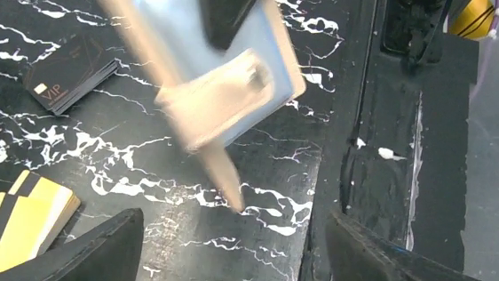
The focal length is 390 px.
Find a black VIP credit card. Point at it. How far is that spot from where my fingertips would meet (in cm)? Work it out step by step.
Where the fingertips would meet: at (231, 218), depth ≈ 14.9 cm
Black VIP credit card: at (71, 71), depth ≈ 40.2 cm
Ahead = object depth − fingertip depth = 40.2 − 14.9 = 25.3 cm
Right of the fingertips ≈ -17.3 cm
Down from the fingertips ≈ -12.4 cm
Distance = √(ahead² + right² + down²) = √(25.3² + (-17.3)² + (-12.4)²) = 33.1 cm
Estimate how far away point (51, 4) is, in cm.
45.4
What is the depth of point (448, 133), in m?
0.415
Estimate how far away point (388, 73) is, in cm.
44.3
